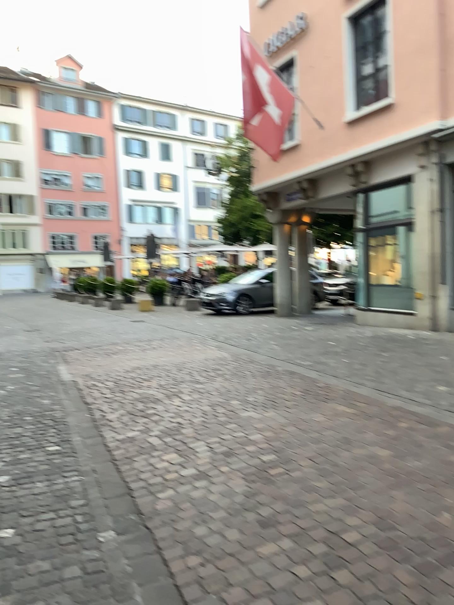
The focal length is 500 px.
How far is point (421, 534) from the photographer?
2.38 m

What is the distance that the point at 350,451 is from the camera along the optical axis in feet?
11.4

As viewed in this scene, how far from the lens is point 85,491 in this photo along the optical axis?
3146 mm

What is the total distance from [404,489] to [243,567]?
113 cm

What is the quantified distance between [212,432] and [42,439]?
1428mm

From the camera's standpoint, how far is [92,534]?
2613 millimetres

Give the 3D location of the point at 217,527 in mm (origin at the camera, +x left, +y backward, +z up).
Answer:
(44, -2584, -1188)

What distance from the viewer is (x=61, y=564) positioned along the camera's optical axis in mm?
2326

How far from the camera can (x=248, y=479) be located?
3129mm

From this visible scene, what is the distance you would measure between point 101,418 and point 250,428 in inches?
58.8

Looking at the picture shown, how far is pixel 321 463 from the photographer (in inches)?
130

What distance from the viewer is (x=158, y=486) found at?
3.14 m

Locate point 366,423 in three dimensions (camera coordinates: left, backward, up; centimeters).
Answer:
(-115, -411, -104)

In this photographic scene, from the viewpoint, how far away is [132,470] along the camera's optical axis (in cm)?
344

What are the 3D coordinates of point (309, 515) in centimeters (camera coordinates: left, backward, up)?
(-44, -262, -114)
